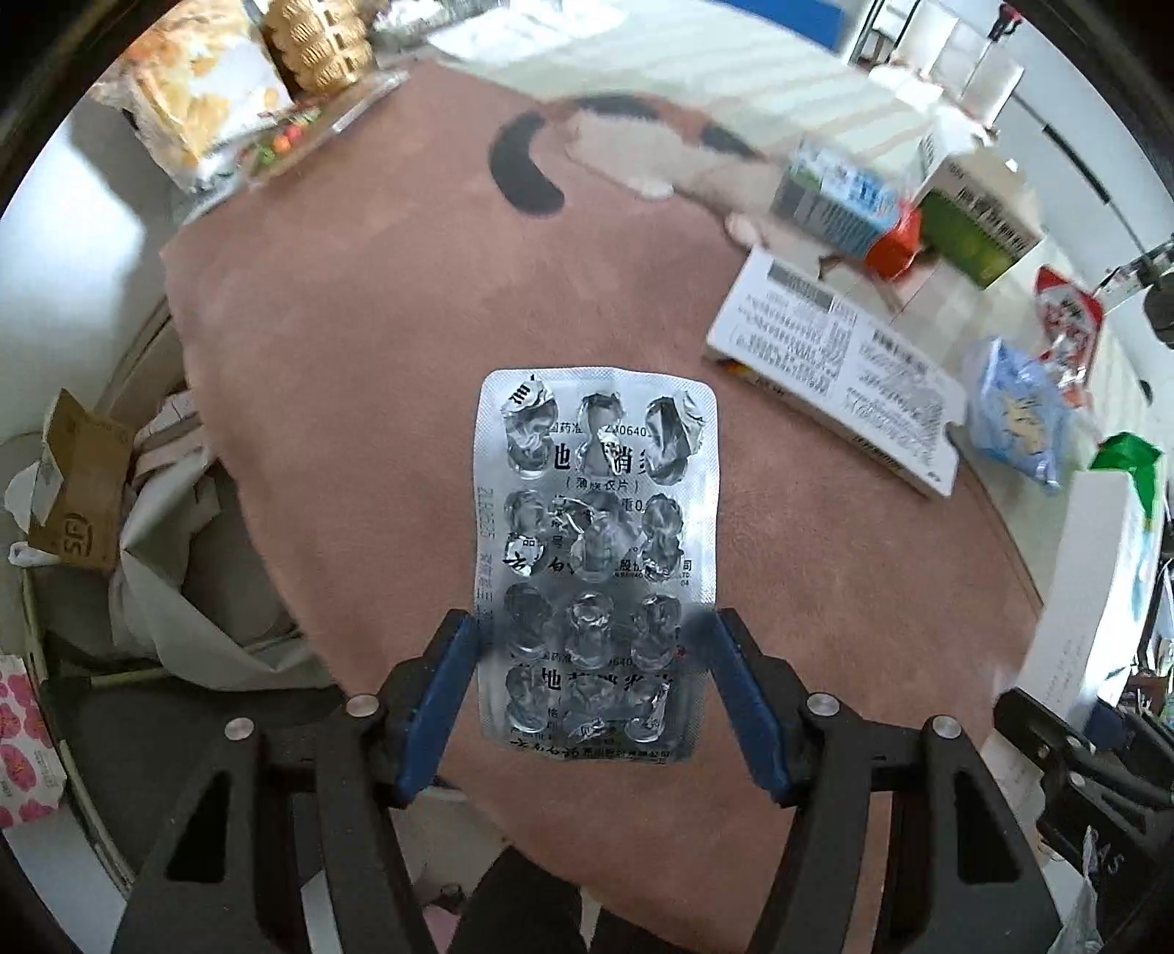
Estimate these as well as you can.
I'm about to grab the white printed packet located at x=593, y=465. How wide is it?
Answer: 6.5 cm
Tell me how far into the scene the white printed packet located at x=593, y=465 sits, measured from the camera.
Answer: 11.8 cm
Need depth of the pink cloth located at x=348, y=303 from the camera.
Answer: 20.8 cm
